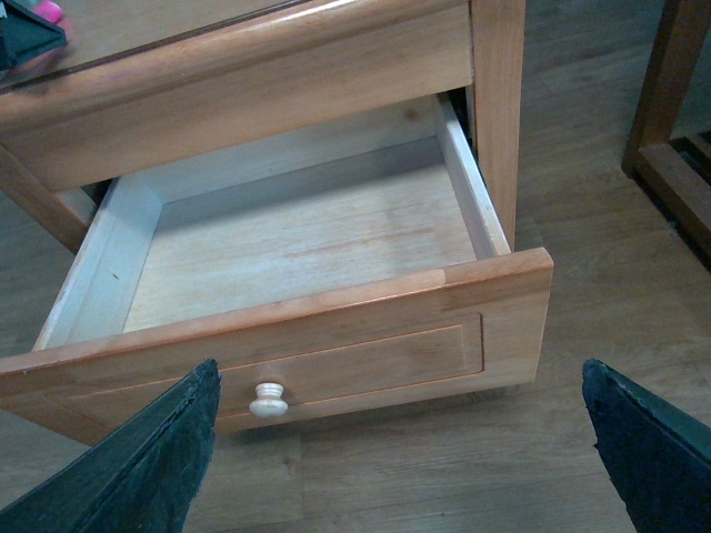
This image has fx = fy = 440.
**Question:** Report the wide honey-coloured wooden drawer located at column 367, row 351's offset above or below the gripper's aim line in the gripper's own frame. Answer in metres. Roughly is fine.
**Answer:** 0.11 m down

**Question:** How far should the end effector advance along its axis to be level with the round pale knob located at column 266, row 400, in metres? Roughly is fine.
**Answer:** 0.13 m

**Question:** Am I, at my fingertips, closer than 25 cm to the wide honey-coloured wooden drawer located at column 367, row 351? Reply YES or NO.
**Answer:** YES

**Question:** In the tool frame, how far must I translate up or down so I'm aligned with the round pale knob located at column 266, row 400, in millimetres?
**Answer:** 143 mm down

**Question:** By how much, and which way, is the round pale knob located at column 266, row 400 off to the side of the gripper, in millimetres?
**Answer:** 66 mm left

